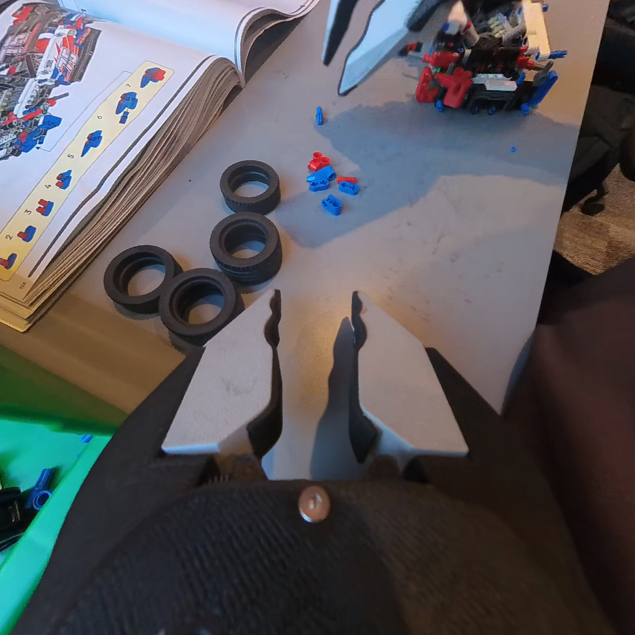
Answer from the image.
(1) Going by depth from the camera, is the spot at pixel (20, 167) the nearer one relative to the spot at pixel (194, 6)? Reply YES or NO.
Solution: YES.
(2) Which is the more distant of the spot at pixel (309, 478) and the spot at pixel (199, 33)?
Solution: The spot at pixel (199, 33).
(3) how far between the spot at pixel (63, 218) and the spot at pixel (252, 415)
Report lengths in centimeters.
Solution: 19.3 centimeters.
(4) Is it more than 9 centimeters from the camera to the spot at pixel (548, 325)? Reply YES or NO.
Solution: YES.
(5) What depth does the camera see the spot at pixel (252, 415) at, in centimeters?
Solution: 7.0 centimeters.
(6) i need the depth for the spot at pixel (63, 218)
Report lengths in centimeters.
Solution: 16.7 centimeters.
